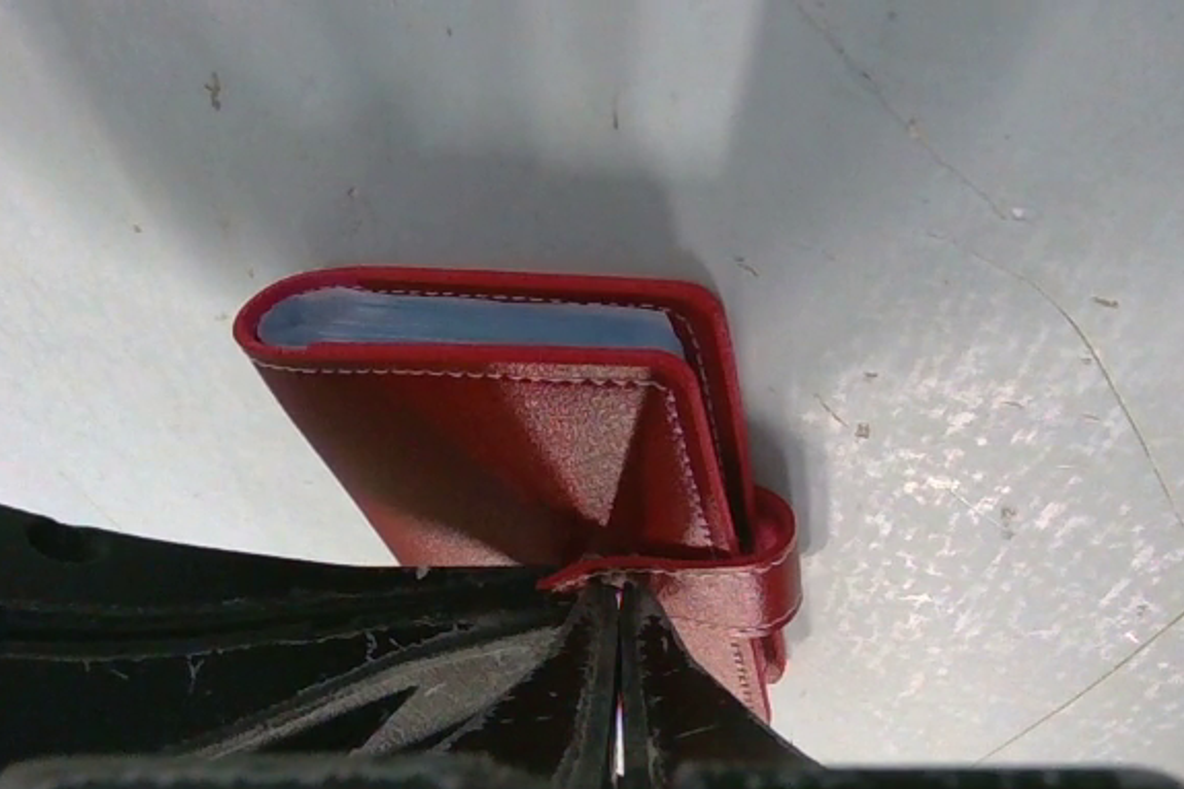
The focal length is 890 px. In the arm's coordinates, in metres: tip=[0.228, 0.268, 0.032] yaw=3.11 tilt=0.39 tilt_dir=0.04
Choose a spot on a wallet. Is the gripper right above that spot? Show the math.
Wallet: pixel (515, 406)
Where the gripper would land: (663, 510)
Gap right in the image ≈ -0.017 m
Gap up in the image ≈ 0.036 m
Image right, in the arm's axes = (cos(yaw), sin(yaw)) = (cos(3.11), sin(3.11)) = (-1.000, 0.032)
Image up, in the arm's axes = (-sin(yaw), cos(yaw)) = (-0.032, -1.000)
Move = gap right · image right + gap up · image up = -0.017 · (-1.000, 0.032) + 0.036 · (-0.032, -1.000) = (0.016, -0.037) m
Goal = tip + move = (0.228, 0.268) + (0.016, -0.037) = (0.244, 0.231) m
Length of the move = √(0.016² + (-0.037)²) = 0.040 m
Lined up (within 0.02 m)? 0.040 ≥ 0.02, so no
